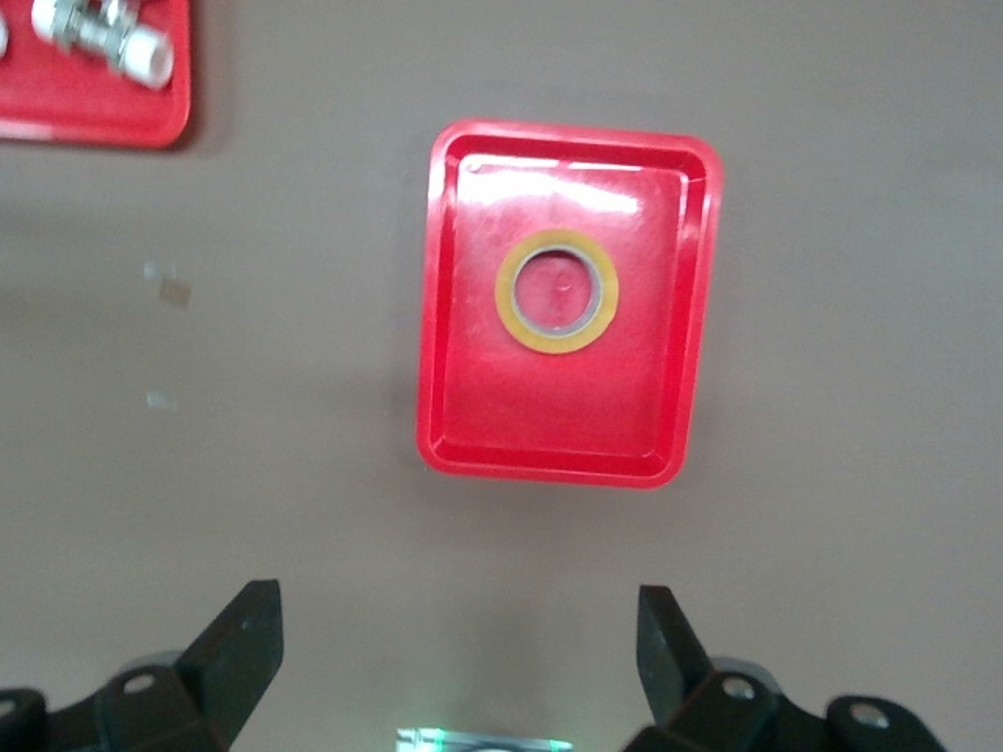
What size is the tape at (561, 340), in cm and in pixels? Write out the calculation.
True span ≈ 11.8 cm
Edges: (557, 229), (557, 353)
Span in pixels = 353 − 229 = 124 px
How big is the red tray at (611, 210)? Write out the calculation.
True span ≈ 32.7 cm
Edges: (553, 479), (579, 130)
Span in pixels = √((579 − 553)² + (479 − 130)²) = 350 px
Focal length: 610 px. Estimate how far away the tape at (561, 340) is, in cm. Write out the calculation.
Depth = focal length × true span / span in pixels = 610 × 11.8 / 124 = 58.0 cm
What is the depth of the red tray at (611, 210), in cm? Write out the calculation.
Depth = focal length × true span / span in pixels = 610 × 32.7 / 350 = 57.0 cm
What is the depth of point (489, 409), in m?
0.61
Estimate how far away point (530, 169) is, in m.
0.57
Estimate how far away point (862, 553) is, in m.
0.64
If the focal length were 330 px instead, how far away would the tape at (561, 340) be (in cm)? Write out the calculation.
Depth = focal length × true span / span in pixels = 330 × 11.8 / 124 = 31.4 cm
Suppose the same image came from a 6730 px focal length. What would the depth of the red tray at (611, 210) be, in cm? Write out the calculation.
Depth = focal length × true span / span in pixels = 6730 × 32.7 / 350 = 628.8 cm
